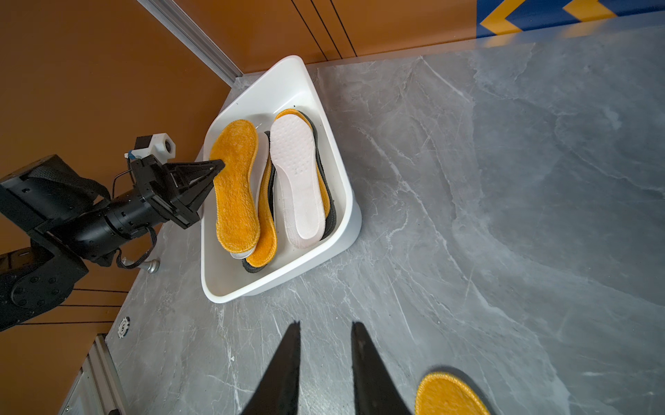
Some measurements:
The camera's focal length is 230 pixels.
Side offset from my fingertips to the orange-yellow insole at [236, 144] (m)? No need to be exact. left by 0.15
Before approaching the white insole at [292, 139], how far must I move horizontally and vertically to be lined up (m)? No need to be exact. left by 0.06 and up by 0.00
Ignoring left-right and up-down, how far ahead of the fingers along the gripper's axis is the white insole at [292, 139] (m)? No need to be exact. 0.33
What advance is still needed to bring the fingertips level with the orange-yellow insole at [236, 144] (m)? No need to be exact. 0.33
